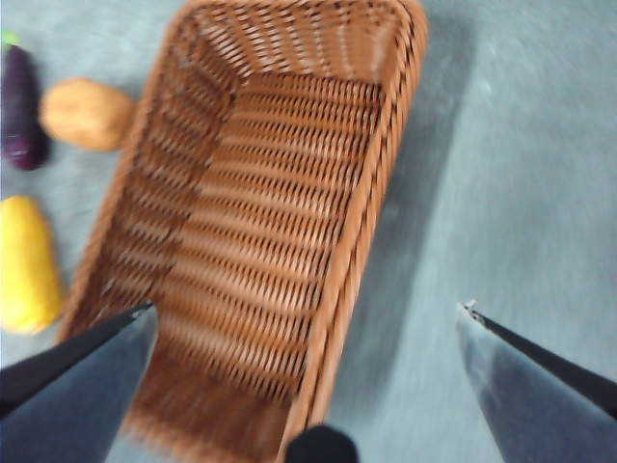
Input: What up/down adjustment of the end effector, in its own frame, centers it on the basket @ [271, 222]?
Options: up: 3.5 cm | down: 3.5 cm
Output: down: 3.5 cm
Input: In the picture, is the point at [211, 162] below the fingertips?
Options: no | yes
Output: no
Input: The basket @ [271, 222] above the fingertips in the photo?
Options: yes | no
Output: yes
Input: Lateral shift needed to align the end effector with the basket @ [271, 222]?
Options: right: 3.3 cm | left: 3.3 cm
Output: left: 3.3 cm
